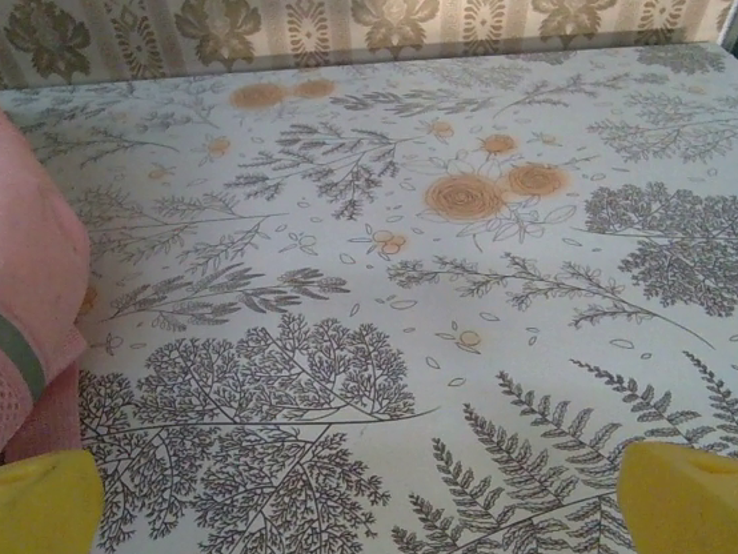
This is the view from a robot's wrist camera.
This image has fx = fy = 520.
Depth order question: does the spot at pixel (9, 188) come after the spot at pixel (237, 251) going away from the camera?
A: No
B: Yes
Answer: A
Give me the range from the camera to the spot at pixel (329, 488).
A: 17.1 centimeters
B: 10.7 centimeters
Answer: A
Give the depth of the spot at pixel (534, 494) relative to the camera.
A: 16.6 centimeters
B: 4.9 centimeters
C: 9.0 centimeters
Answer: A
Identify whichever of the spot at pixel (458, 294) and the spot at pixel (303, 93) lies farther from the camera.
A: the spot at pixel (303, 93)
B: the spot at pixel (458, 294)
Answer: A
Let me know the depth of the spot at pixel (125, 116).
A: 68.2 centimeters
B: 35.8 centimeters
C: 247.3 centimeters
D: 129.9 centimeters
Answer: B
I'd like to know the distance between the spot at pixel (458, 294) and the spot at pixel (9, 188).
A: 129.1 centimeters
B: 66.1 centimeters
C: 17.4 centimeters
D: 33.9 centimeters
Answer: C
